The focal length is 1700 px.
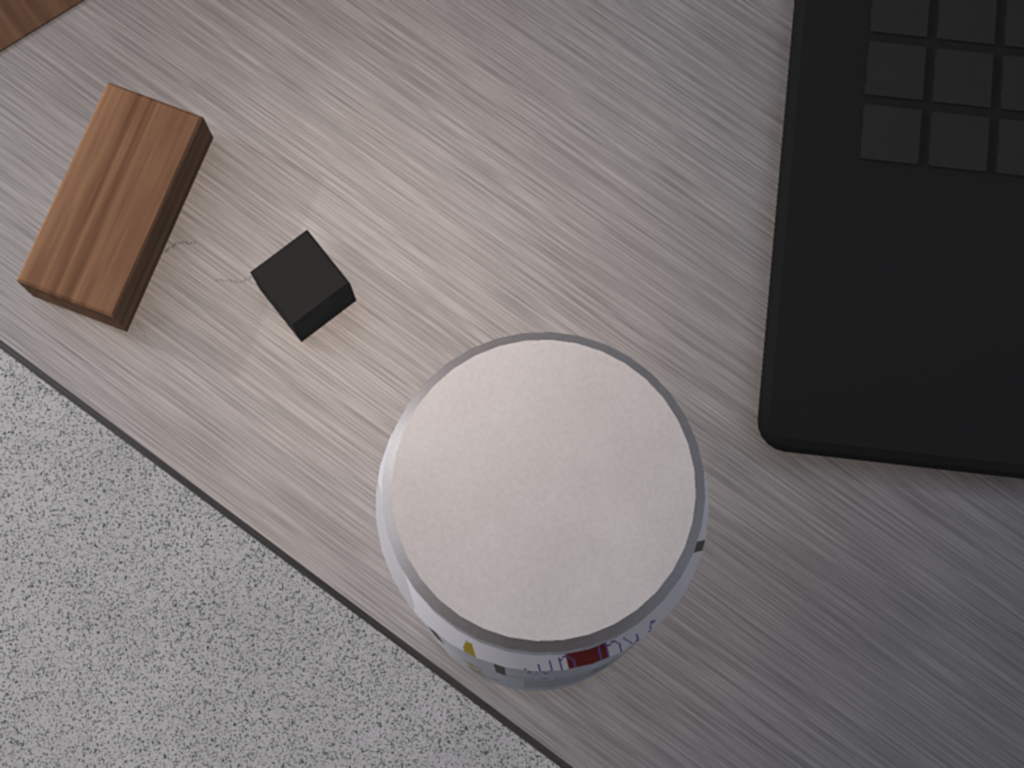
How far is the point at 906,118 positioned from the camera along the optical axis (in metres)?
0.477

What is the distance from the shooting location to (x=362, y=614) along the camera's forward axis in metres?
0.463

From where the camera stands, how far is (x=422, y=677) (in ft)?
3.859

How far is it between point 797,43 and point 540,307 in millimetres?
105

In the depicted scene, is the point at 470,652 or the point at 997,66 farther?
the point at 997,66

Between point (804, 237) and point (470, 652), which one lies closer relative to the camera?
point (470, 652)

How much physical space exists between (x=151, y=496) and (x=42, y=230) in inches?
29.83

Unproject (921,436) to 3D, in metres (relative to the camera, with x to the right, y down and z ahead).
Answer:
(0.110, 0.014, 0.459)

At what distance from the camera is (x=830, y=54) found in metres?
0.482

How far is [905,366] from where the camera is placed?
463 millimetres

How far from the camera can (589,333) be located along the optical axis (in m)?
0.478

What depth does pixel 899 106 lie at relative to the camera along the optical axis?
1.570 ft

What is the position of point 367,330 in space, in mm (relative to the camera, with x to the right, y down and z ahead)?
(-41, -15, 478)

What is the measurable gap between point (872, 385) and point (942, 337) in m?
0.024

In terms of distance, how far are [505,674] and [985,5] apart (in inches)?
9.77

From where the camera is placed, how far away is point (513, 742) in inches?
45.95
